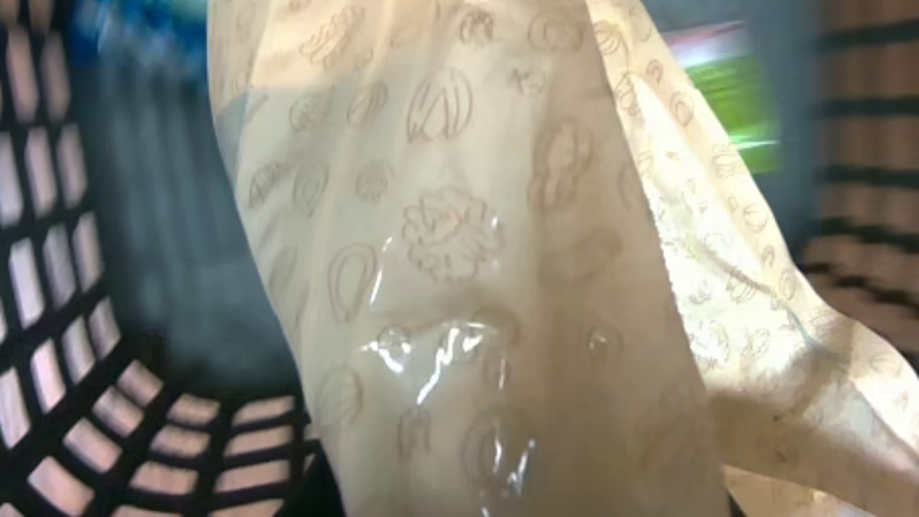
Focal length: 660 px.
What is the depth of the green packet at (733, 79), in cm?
37.2
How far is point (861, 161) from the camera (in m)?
0.334
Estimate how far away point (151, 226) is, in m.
0.293
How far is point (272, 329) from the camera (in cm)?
30.8
